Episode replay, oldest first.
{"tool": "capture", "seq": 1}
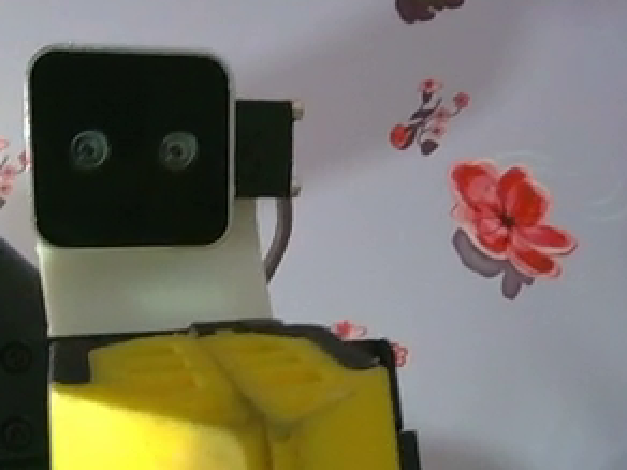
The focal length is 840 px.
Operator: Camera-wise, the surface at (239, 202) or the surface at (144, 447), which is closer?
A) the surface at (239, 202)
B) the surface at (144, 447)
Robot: B) the surface at (144, 447)
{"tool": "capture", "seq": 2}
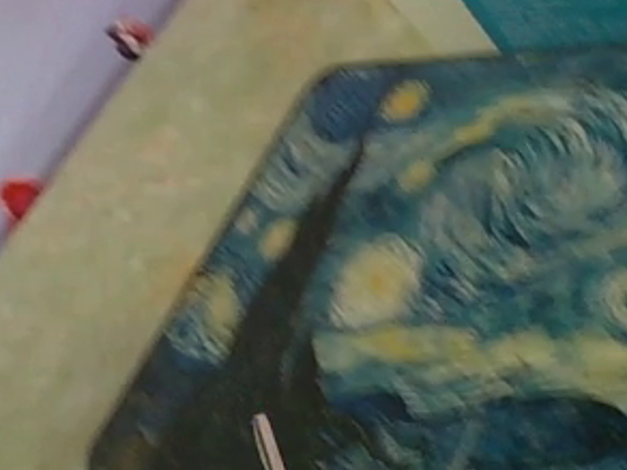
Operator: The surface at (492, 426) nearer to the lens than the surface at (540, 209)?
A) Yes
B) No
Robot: A) Yes
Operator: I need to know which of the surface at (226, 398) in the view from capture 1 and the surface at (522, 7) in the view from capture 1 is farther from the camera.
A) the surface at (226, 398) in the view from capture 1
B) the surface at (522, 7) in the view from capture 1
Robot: B) the surface at (522, 7) in the view from capture 1
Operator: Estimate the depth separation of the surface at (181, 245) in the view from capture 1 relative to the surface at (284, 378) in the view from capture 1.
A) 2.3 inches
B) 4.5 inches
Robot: A) 2.3 inches
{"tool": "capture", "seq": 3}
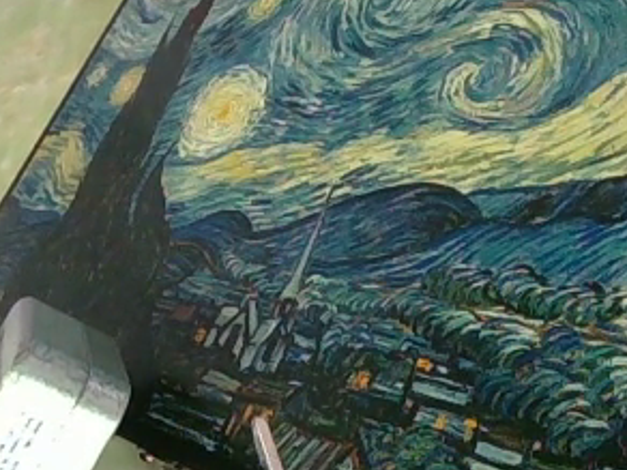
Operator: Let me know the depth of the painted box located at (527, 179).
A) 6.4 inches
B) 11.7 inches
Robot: A) 6.4 inches
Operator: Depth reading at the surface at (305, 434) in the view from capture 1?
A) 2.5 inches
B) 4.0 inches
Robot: B) 4.0 inches
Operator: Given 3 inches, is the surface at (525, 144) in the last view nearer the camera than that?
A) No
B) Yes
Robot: A) No
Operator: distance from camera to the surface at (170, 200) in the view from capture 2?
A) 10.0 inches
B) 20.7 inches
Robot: B) 20.7 inches
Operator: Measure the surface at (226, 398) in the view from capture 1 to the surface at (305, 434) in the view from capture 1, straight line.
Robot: 0.6 inches.
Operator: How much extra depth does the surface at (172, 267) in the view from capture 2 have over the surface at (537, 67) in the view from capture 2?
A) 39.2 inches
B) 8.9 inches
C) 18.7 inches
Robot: B) 8.9 inches
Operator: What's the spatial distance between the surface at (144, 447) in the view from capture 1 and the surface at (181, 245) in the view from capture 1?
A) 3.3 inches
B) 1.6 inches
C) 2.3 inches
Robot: A) 3.3 inches
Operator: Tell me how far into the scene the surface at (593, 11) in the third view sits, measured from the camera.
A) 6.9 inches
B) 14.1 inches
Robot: A) 6.9 inches
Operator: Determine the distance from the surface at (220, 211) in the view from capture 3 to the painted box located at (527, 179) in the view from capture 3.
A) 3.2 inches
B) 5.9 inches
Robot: A) 3.2 inches
